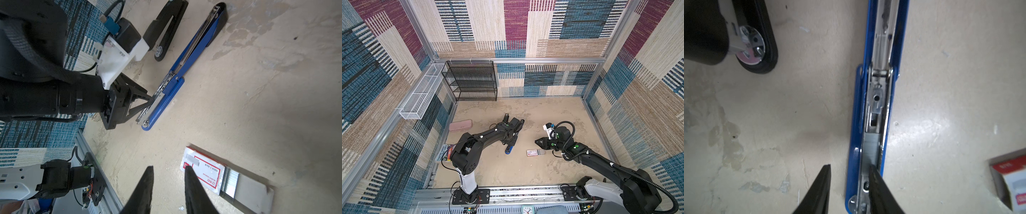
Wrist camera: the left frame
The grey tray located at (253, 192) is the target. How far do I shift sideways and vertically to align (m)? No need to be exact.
0.11 m right; 0.07 m down
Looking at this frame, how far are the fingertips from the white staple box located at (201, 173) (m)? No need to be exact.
0.11 m
